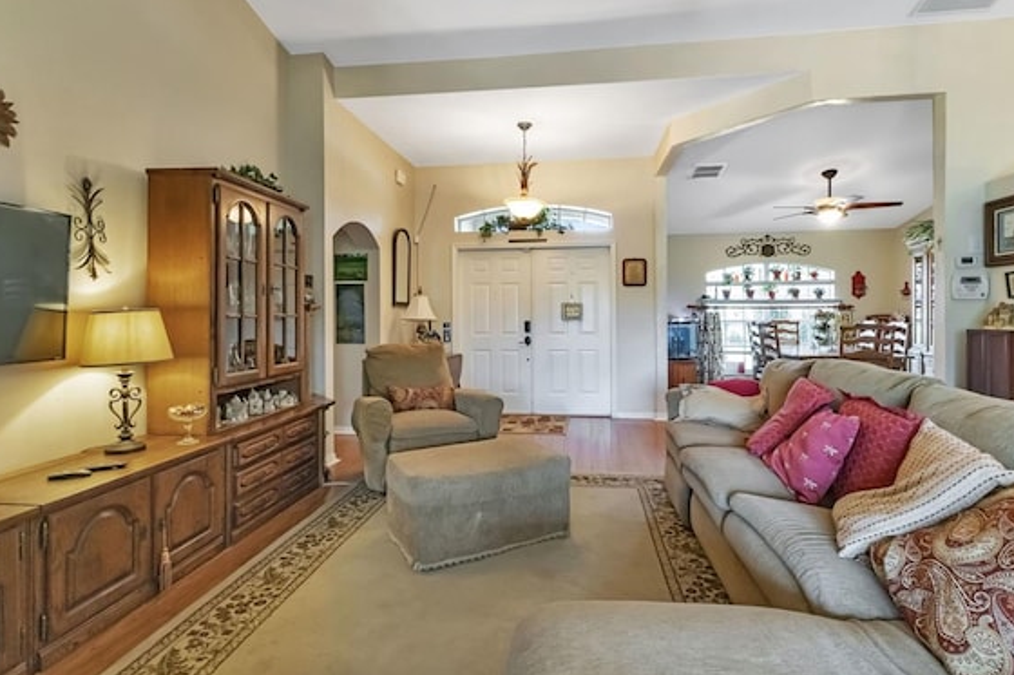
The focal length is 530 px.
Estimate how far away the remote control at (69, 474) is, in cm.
209.4
